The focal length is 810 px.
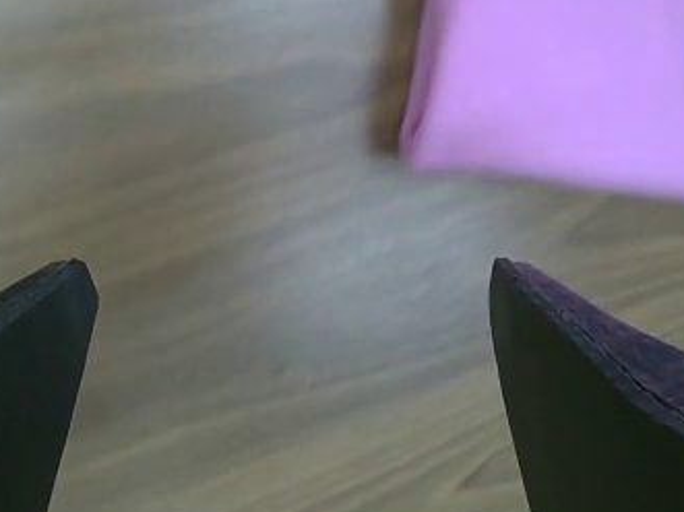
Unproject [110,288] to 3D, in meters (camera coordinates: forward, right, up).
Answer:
(0.210, -0.060, -0.008)

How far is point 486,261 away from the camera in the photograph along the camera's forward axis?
245 mm

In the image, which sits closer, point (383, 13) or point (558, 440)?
point (558, 440)

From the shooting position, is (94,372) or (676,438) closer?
(676,438)

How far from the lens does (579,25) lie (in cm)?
22.9

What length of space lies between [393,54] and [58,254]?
10.4cm

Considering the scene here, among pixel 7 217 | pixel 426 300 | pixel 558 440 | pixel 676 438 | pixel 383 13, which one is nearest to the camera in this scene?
pixel 676 438

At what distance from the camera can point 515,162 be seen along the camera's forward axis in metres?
0.22

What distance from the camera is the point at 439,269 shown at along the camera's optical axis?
240mm

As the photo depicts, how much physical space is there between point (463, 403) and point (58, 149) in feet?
0.46

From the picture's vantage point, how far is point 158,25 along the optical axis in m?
0.20

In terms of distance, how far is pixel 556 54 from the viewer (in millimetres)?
227

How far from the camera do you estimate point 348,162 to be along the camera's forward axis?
0.735ft

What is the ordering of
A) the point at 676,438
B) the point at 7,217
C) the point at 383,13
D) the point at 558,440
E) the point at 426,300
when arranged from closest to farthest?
the point at 676,438 → the point at 558,440 → the point at 7,217 → the point at 383,13 → the point at 426,300

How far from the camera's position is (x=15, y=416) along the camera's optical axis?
0.11 meters

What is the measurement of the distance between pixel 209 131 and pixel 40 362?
0.10 meters

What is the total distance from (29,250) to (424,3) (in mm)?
124

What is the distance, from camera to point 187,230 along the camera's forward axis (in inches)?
8.40

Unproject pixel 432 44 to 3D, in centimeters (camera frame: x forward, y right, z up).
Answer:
(21.1, 2.4, 5.6)

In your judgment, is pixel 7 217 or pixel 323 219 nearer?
pixel 7 217

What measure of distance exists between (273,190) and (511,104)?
7.0 cm

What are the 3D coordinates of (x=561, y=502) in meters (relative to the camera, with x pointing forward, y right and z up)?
(0.112, 0.029, -0.033)

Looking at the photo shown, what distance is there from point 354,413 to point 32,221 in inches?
4.17
